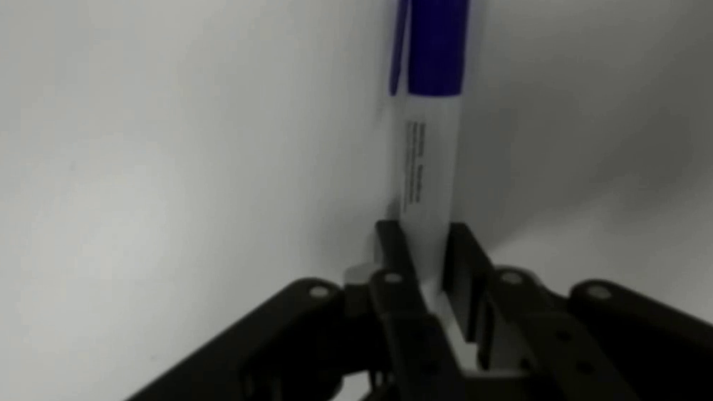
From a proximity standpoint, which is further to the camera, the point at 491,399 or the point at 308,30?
the point at 308,30

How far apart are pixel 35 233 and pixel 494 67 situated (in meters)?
0.166

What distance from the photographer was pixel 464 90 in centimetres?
16.1

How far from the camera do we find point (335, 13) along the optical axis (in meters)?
0.153

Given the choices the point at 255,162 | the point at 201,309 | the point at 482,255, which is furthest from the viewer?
the point at 201,309

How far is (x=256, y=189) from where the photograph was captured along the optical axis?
17.4 cm

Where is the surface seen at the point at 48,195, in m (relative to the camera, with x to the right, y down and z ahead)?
(-0.107, -0.002, 0.176)

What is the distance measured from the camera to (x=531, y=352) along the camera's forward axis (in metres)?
0.097

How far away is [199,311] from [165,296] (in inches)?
0.54

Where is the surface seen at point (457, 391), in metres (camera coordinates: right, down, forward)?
(0.016, 0.030, 0.083)

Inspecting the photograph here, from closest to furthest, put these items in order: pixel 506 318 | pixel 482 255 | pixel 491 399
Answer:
pixel 491 399 < pixel 506 318 < pixel 482 255

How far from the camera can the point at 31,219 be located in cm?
17.9

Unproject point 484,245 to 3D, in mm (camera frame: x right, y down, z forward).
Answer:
(44, 15, 182)

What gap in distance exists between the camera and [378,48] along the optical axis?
156mm

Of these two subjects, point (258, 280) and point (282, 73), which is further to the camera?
point (258, 280)

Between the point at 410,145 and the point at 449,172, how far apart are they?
0.014 meters

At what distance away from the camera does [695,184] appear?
0.172 metres

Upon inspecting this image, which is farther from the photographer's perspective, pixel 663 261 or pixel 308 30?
pixel 663 261

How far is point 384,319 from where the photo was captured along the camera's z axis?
10.5 cm

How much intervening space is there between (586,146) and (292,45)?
9.7cm

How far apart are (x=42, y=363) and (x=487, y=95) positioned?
0.646ft

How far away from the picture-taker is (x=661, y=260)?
7.19 inches

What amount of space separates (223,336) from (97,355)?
0.128 m
